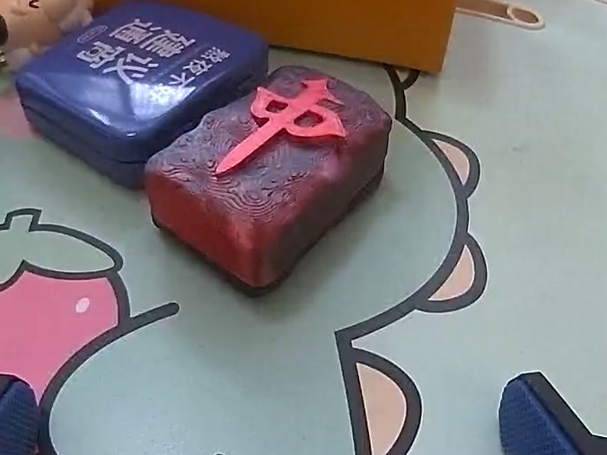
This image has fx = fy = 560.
Keeping the small figurine where it is, which way must the blue tin at 144,86 be moved to reach it, right or left?
[a] left
[b] right
[a] left
For the red mahjong block at 269,171 to end up at the blue tin at 144,86, does it shift right or left?
[a] left
[b] right
[a] left
As seen in the frame, should the small figurine be carried up or down to reach the blue tin at 144,86?
[a] up
[b] down
[b] down
Is the red mahjong block at 269,171 too wide to fit between gripper fingers that open to 4 inches?
[a] Yes
[b] No
[b] No
